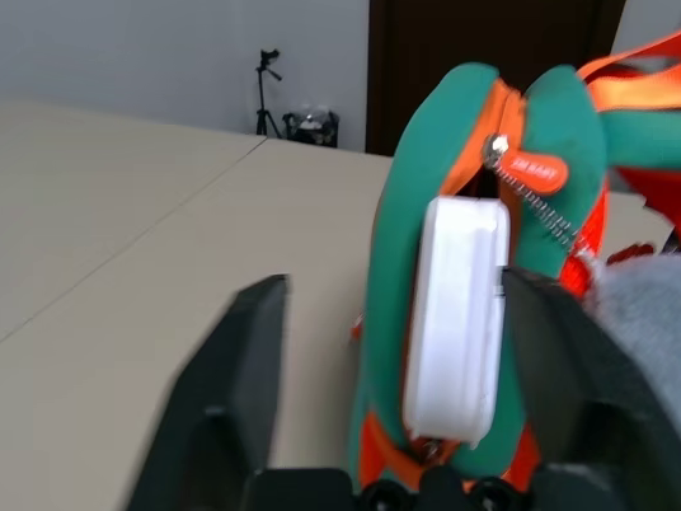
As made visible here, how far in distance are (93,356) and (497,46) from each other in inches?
96.37

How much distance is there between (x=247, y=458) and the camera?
8.3cm

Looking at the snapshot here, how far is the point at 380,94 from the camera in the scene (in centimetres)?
269.5

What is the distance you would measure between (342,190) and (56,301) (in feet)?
1.199

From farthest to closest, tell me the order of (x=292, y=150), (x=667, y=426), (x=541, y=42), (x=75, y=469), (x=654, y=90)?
(x=541, y=42)
(x=292, y=150)
(x=75, y=469)
(x=654, y=90)
(x=667, y=426)

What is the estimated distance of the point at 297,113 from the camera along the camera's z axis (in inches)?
114.34

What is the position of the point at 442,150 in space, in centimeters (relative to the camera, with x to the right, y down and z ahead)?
(4.4, -4.5, 21.4)

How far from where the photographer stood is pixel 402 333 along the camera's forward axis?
214mm

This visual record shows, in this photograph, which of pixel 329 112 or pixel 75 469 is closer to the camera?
pixel 75 469

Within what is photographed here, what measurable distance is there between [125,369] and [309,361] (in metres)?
0.144

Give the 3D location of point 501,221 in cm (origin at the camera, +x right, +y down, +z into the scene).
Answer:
(6.0, -1.3, 18.6)

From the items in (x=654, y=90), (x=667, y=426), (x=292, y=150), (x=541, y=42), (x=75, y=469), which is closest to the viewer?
(x=667, y=426)

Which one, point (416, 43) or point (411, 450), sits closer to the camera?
point (411, 450)

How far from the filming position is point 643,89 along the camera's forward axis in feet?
0.713

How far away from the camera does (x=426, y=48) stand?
249.9 centimetres

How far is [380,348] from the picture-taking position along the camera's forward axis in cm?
21.8

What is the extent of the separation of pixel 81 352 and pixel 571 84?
0.390 metres

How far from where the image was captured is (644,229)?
0.630m

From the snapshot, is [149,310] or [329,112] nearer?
[149,310]

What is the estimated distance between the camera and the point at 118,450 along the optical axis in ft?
1.099

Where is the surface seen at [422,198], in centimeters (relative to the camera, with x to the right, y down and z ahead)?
(3.4, -2.4, 21.1)

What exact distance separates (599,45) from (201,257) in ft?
7.682

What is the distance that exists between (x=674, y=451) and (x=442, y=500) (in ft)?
0.106
